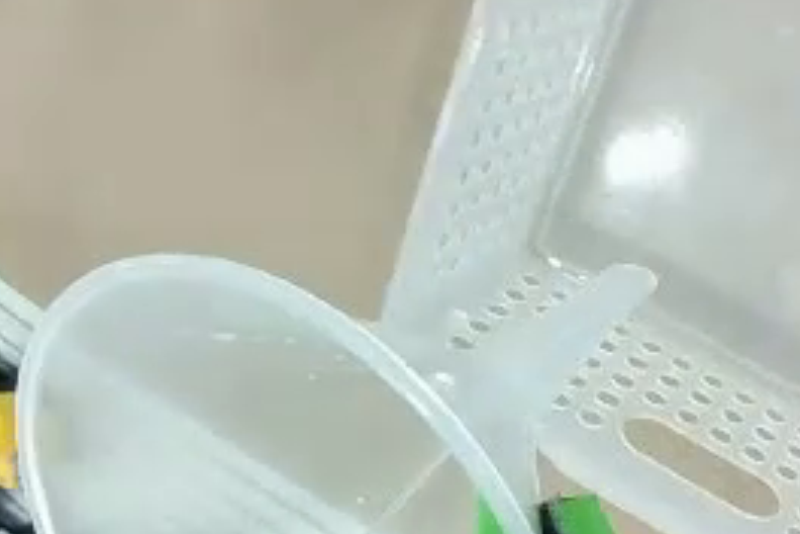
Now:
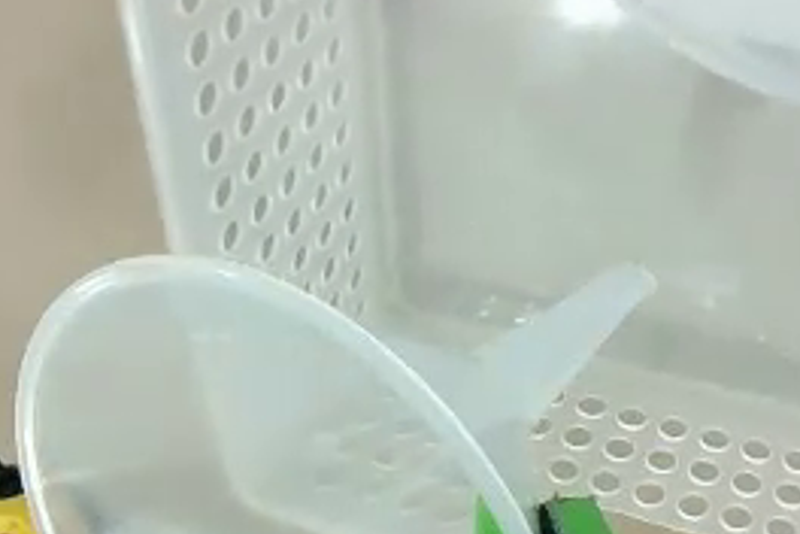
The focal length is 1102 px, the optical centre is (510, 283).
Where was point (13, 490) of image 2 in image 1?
[2, 388]
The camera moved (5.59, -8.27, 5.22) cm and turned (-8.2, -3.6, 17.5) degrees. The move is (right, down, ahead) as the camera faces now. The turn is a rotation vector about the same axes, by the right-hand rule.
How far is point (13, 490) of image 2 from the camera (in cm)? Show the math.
Match in image 1: (2, 388)
Lens distortion: too large to triangulate
Depth ~ 77.7 cm
